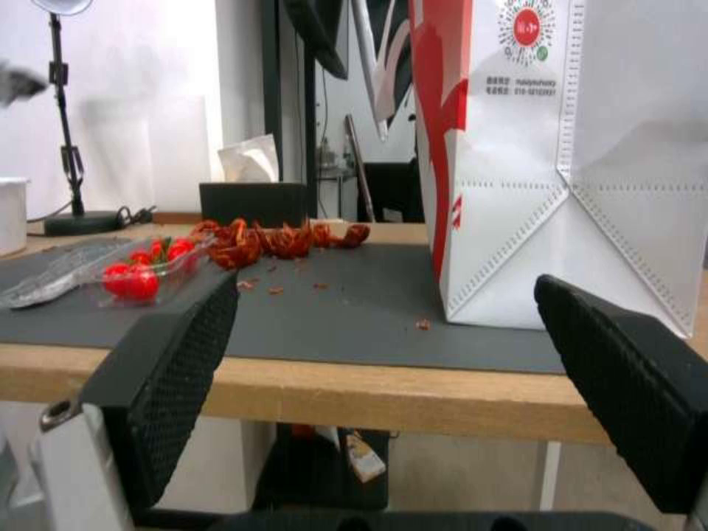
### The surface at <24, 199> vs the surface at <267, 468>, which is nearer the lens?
The surface at <24, 199>

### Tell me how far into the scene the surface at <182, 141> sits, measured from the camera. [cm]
88.4 cm

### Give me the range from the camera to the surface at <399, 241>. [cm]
68.3 cm

